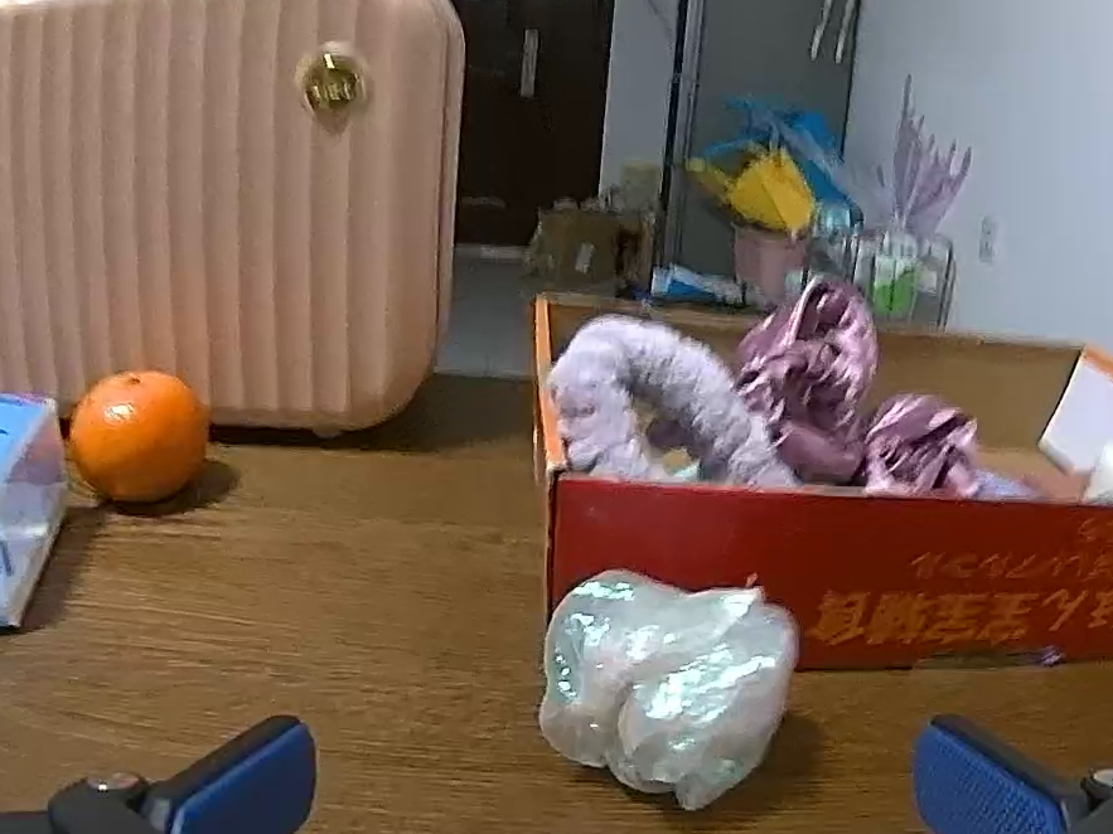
Would the part of the cardboard box seen at (x=877, y=580) be in the half of this photo touching the neighbouring image if the neighbour went on the left? no
If something struck the pink ribbed case seen at (x=135, y=164) on its right as seen in the photo, would the pink ribbed case seen at (x=135, y=164) move toward the edge or the middle of the frame? the edge
